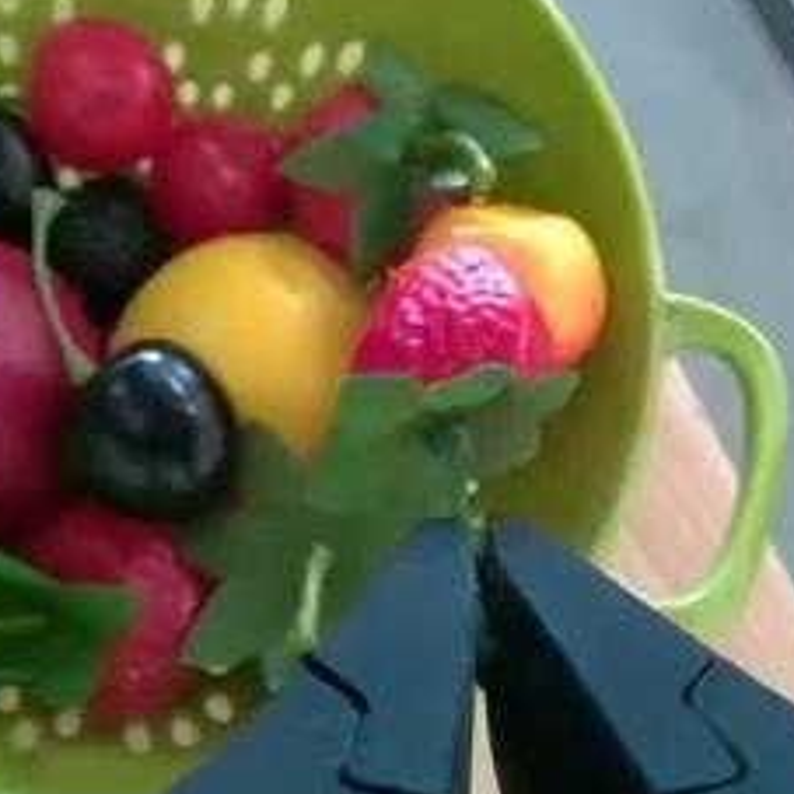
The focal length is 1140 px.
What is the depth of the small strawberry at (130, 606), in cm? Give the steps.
Real size ≈ 3.1 cm
Endpoints: (85, 505), (174, 706)
Apparent size = sqrt((174 - 85)^2 + (706 - 505)^2) = 220 px
Depth = focal length * real size / apparent size = 1140 * 3.1 / 220 = 16.1 cm
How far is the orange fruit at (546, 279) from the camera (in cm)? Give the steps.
Real size ≈ 2.8 cm
Endpoints: (452, 206), (604, 324)
Apparent size = sqrt((604 - 452)^2 + (324 - 206)^2) = 192 px
Depth = focal length * real size / apparent size = 1140 * 2.8 / 192 = 16.6 cm
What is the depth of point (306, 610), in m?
0.148
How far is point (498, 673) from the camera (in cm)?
9.1
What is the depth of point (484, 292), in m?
0.153
